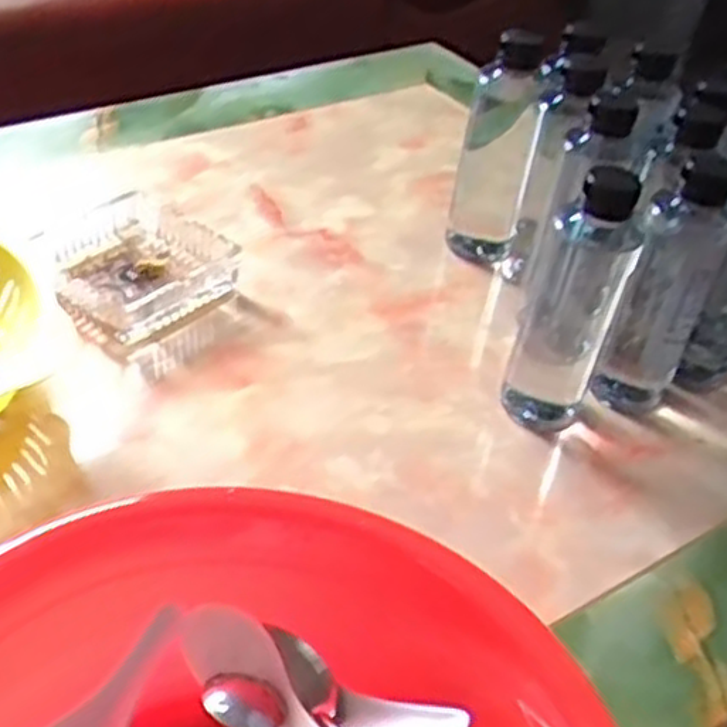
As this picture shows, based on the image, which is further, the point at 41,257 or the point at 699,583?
the point at 41,257

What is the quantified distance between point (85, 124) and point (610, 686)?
2.287ft

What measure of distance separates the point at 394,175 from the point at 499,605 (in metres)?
0.570

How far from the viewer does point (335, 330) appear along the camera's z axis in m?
0.708

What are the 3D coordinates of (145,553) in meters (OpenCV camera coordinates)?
(-0.103, 0.089, 0.450)

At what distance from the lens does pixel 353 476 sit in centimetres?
59.4

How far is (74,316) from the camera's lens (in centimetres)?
69.0

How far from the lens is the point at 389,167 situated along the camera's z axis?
0.932m

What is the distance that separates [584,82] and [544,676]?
0.431 m

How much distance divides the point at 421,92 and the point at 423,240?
0.280 metres

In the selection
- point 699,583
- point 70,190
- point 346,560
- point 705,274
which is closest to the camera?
point 346,560

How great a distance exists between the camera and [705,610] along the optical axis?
56.2 cm

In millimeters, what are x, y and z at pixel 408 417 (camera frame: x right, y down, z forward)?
(30, 36, 654)

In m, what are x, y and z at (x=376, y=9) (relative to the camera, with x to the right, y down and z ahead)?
(0.019, -0.572, 1.632)

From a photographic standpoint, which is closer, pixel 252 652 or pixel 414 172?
pixel 252 652

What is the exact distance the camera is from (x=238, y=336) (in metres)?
0.706

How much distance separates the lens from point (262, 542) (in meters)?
0.460

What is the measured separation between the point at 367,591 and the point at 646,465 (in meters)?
0.272

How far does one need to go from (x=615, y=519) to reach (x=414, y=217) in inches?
13.81

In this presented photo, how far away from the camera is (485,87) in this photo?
2.469 ft

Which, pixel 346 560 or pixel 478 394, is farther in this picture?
pixel 478 394

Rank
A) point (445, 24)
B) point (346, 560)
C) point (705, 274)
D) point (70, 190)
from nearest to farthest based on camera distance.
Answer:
point (346, 560) < point (705, 274) < point (70, 190) < point (445, 24)

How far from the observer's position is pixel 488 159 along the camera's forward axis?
30.51 inches
